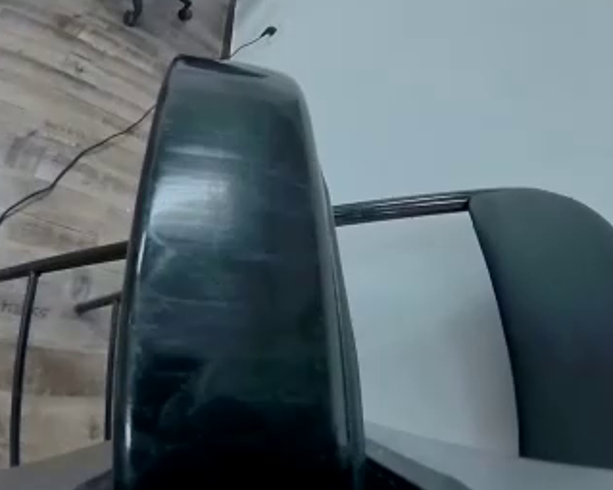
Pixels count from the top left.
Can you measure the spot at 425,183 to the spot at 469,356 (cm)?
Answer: 26.6 centimeters.
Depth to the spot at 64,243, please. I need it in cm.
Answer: 53.1 centimeters.
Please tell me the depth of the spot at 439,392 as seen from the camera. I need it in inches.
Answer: 14.0 inches.
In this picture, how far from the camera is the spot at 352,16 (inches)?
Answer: 27.5 inches.
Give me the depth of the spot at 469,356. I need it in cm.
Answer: 35.2 centimeters.
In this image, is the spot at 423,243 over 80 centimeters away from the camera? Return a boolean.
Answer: False
